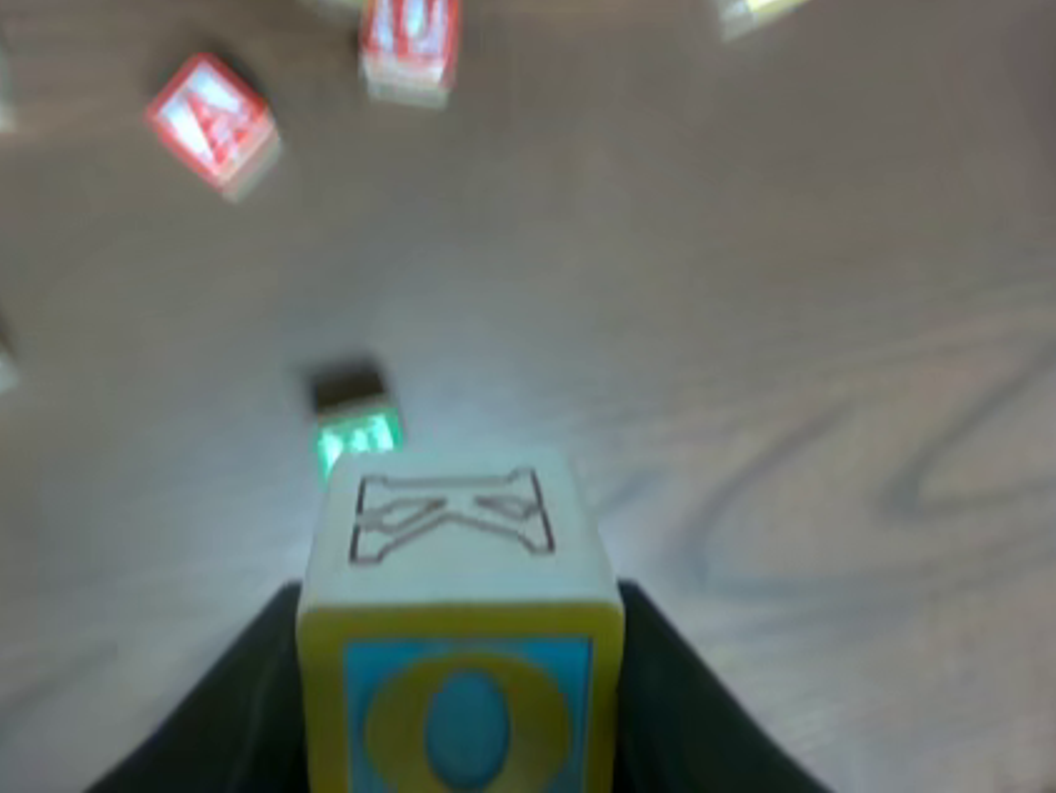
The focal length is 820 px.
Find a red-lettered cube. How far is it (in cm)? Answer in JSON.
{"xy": [213, 121], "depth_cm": 26.9}
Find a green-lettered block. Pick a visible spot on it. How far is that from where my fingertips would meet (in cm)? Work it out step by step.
Where the fingertips would meet: pixel (435, 631), depth: about 9.5 cm
Green-lettered block: pixel (356, 431), depth: about 28.2 cm
Ahead = object depth - fingertip depth = 28.2 - 9.5 = 18.7 cm
Right of the fingertips: about -2.9 cm
Down from the fingertips: about -0.3 cm
Straight-line distance = sqrt(ahead^2 + right^2 + down^2) = sqrt(18.7^2 + (-2.9)^2 + (-0.3)^2) = 18.9 cm
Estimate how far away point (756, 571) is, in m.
0.33
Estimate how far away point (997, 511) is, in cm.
34.3
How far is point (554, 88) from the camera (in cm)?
31.0
